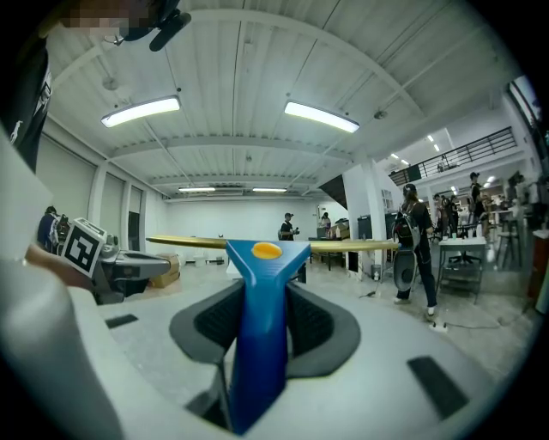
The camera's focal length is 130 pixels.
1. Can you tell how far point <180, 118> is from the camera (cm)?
145
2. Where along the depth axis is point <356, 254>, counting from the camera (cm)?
229
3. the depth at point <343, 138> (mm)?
1973
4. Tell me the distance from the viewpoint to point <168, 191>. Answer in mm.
4065
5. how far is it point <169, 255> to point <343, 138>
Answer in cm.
458
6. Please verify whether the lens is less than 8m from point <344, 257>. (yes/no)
Yes.
